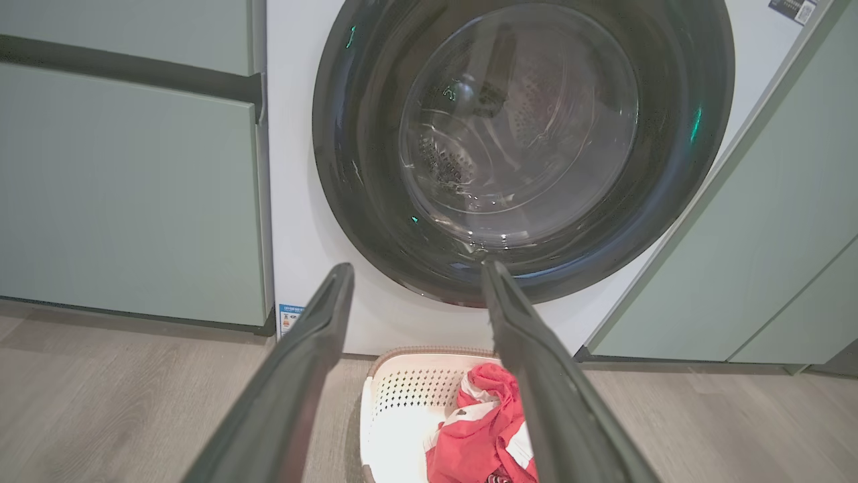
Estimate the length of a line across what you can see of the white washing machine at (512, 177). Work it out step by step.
Real span ≈ 55.8 cm
Edges: (270, 177), (704, 177)
Apparent span = 704 − 270 = 434 px
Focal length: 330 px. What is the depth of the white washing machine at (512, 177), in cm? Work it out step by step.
Distance from the camera = focal length × real span ÷ apparent span = 330 × 55.8 ÷ 434 = 42.4 cm
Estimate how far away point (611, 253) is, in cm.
48.3
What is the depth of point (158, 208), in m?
0.45
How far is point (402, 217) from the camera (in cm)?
46.1
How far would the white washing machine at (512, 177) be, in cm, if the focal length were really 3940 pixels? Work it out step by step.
Distance from the camera = focal length × real span ÷ apparent span = 3940 × 55.8 ÷ 434 = 506.6 cm
